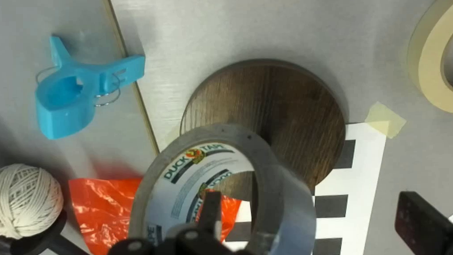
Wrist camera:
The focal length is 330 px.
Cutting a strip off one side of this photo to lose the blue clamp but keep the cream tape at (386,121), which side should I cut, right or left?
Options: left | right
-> left
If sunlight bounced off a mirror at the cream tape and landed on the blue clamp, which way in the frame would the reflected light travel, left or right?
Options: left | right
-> left
